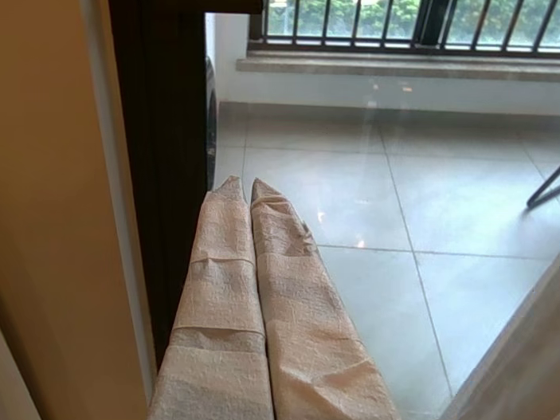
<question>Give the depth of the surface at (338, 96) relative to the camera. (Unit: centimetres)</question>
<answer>200.3 centimetres</answer>
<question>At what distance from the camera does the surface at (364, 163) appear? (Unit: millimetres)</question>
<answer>1880 millimetres</answer>
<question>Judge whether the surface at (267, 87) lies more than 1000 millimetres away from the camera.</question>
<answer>Yep</answer>
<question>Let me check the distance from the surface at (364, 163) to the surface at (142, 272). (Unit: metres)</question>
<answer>1.234 metres</answer>
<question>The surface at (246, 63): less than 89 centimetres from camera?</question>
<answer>Nope</answer>
